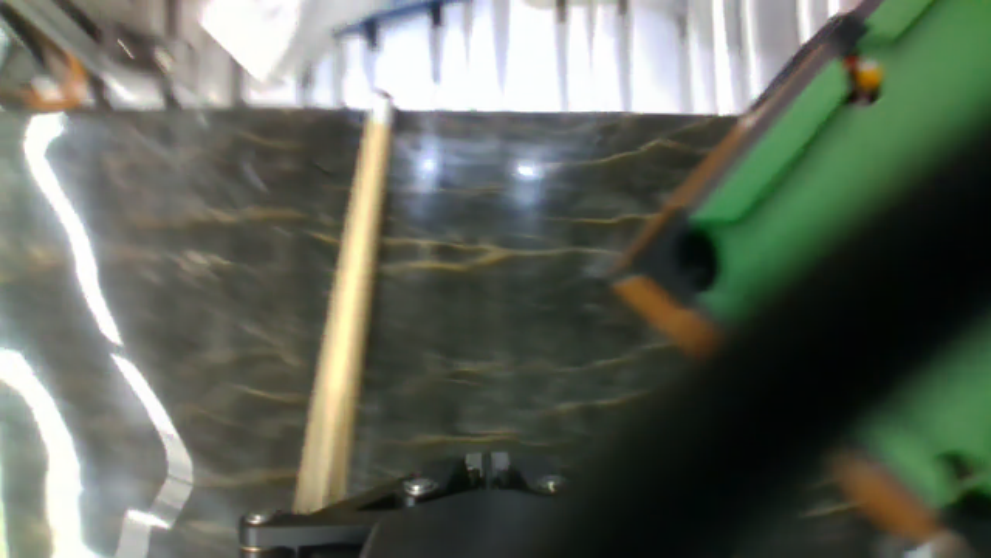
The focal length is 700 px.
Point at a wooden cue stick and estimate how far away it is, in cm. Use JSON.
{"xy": [321, 482], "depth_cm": 39.2}
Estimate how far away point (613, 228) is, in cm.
42.9
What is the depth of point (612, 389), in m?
0.416
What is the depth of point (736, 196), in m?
0.364
